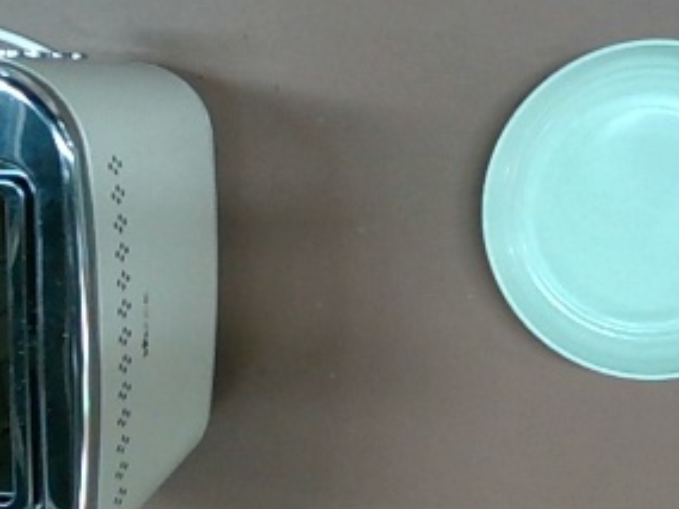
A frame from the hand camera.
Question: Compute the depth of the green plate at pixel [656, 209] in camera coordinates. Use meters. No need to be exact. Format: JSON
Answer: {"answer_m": 0.53}

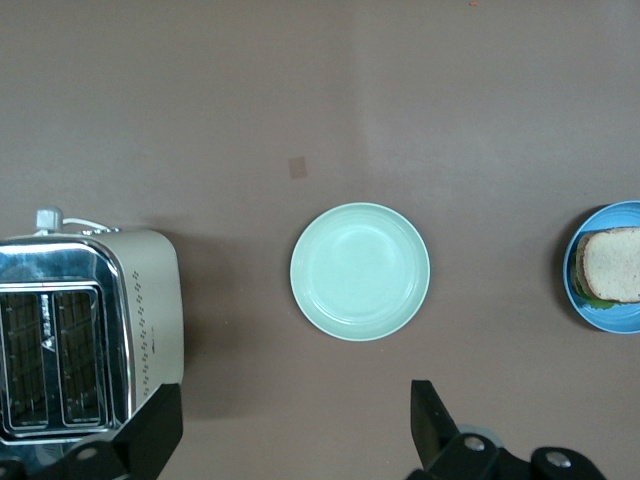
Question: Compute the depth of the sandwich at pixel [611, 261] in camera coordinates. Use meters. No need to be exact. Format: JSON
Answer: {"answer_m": 0.55}

